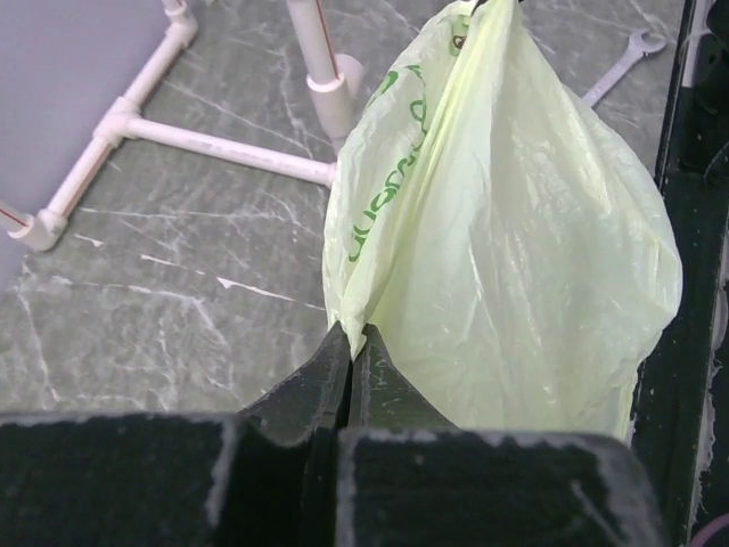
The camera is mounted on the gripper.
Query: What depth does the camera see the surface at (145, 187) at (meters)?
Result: That's 0.652 m.
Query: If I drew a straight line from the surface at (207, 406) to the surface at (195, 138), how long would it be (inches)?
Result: Approximately 13.3 in.
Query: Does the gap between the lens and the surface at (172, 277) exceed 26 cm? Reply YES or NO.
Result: YES
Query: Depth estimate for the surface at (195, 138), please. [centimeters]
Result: 63.6 cm from the camera.
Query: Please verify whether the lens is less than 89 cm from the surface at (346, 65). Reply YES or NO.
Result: YES
